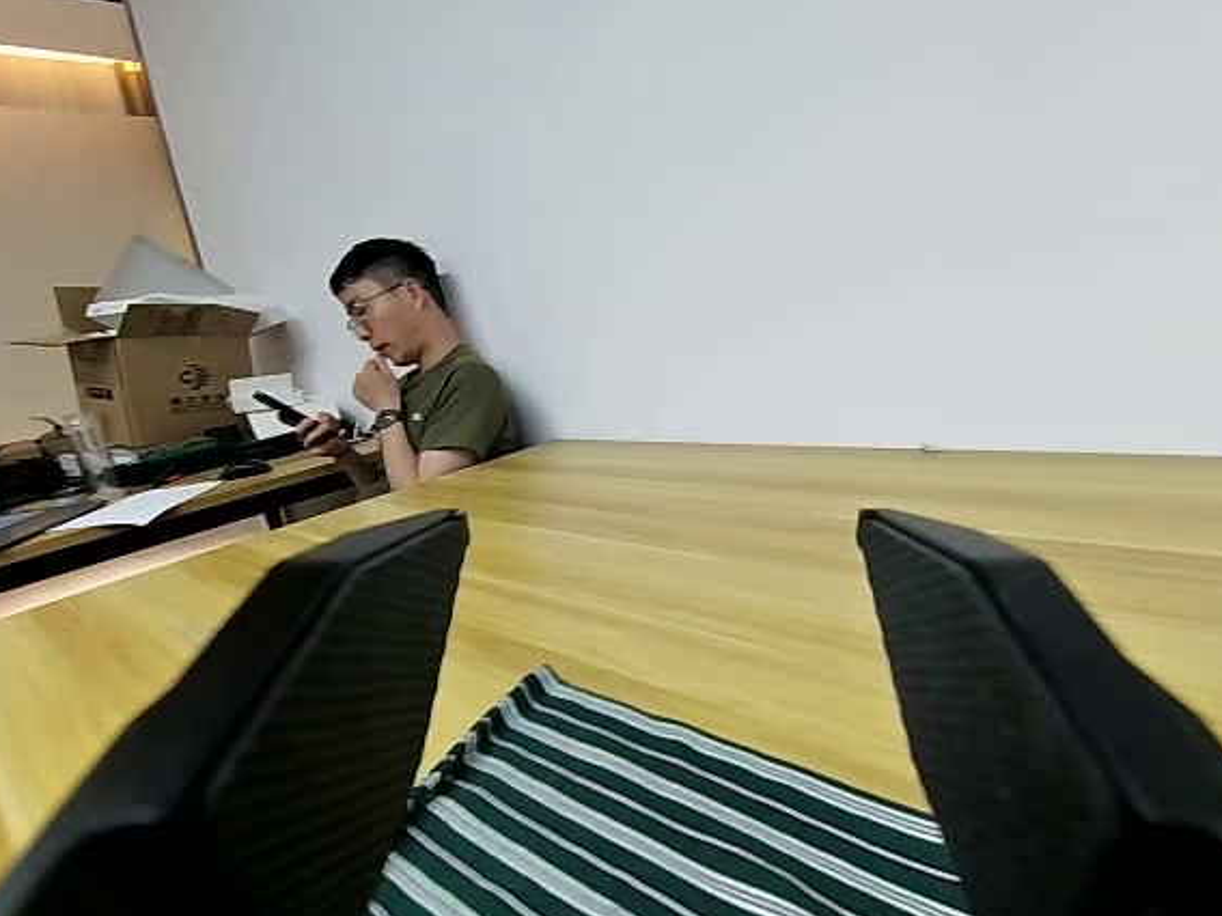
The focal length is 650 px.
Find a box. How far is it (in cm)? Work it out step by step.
Position in the image: (151, 380)
Opposite edges: (120, 445), (139, 304)
Span in pixels = sqrt((139 - 120)^2 + (445 - 304)^2) = 142 px
True span: about 31.7 cm
Distance = focal length * true span / span in pixels = 650 * 31.7 / 142 = 145.1 cm
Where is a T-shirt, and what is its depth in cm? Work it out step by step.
Position in the image: (457, 408)
Opposite edges: (404, 425), (506, 391)
Span in pixels = sqrt((506 - 404)^2 + (425 - 391)^2) = 108 px
True span: about 19.5 cm
Distance = focal length * true span / span in pixels = 650 * 19.5 / 108 = 117.4 cm
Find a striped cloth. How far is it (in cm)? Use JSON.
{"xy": [582, 817], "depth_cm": 31.4}
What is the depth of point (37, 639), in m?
0.64
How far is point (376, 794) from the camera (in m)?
0.07
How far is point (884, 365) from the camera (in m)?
0.81
